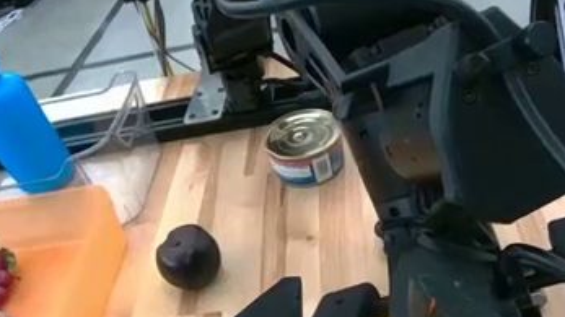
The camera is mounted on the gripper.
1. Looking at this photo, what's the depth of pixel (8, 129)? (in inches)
23.8 inches
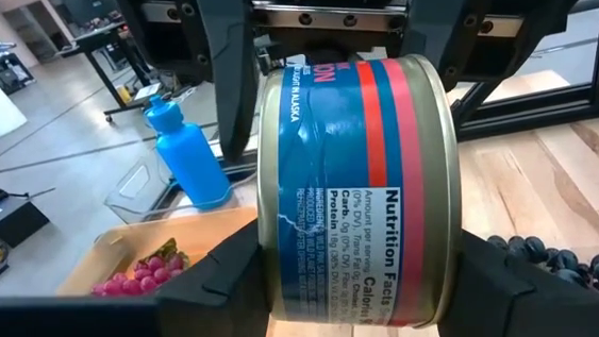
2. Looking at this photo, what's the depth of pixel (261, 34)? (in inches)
6.4 inches
